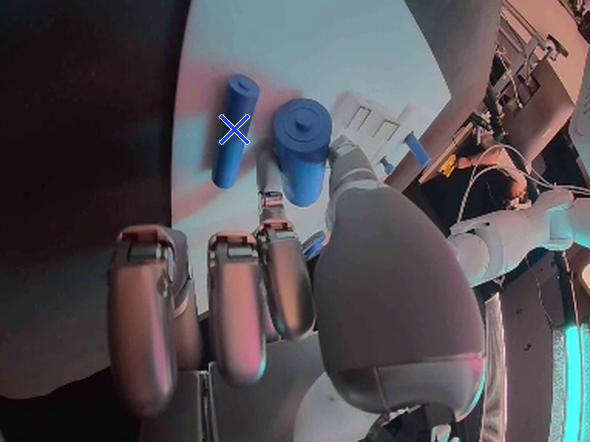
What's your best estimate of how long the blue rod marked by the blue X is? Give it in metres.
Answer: I'd guess 0.049 m.
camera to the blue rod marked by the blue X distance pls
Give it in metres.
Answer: Approximately 0.085 m.
